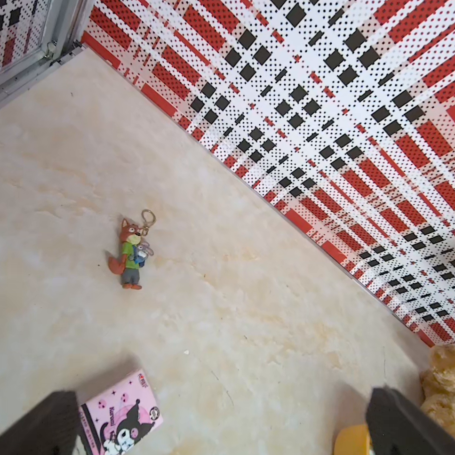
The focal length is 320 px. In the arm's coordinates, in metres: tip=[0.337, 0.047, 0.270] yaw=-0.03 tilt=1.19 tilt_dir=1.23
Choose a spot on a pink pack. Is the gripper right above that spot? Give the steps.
Pink pack: pixel (121, 415)
Where the gripper would land: (33, 445)
Gap right in the image ≈ 0.061 m
Gap up in the image ≈ 0.022 m
Image right, in the arm's axes = (cos(yaw), sin(yaw)) = (cos(-0.03), sin(-0.03)) = (1.000, -0.030)
Image up, in the arm's axes = (-sin(yaw), cos(yaw)) = (0.030, 1.000)
Move = gap right · image right + gap up · image up = 0.061 · (1.000, -0.030) + 0.022 · (0.030, 1.000) = (0.062, 0.020) m
Target = tip + move = (0.337, 0.047) + (0.062, 0.020) = (0.399, 0.067) m
Distance to move = √(0.062² + 0.020²) = 0.065 m
Lined up (within 0.02 m)? 0.065 ≥ 0.02, so no
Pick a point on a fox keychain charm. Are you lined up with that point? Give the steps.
Fox keychain charm: pixel (124, 266)
Where the gripper would land: (33, 445)
Gap right in the image ≈ 0.043 m
Gap up in the image ≈ 0.163 m
Image right, in the arm's axes = (cos(yaw), sin(yaw)) = (cos(-0.03), sin(-0.03)) = (1.000, -0.030)
Image up, in the arm's axes = (-sin(yaw), cos(yaw)) = (0.030, 1.000)
Move = gap right · image right + gap up · image up = 0.043 · (1.000, -0.030) + 0.163 · (0.030, 1.000) = (0.048, 0.162) m
Target = tip + move = (0.337, 0.047) + (0.048, 0.162) = (0.385, 0.209) m
Distance to move = √(0.048² + 0.162²) = 0.169 m
Lined up (within 0.02 m)? 0.169 ≥ 0.02, so no
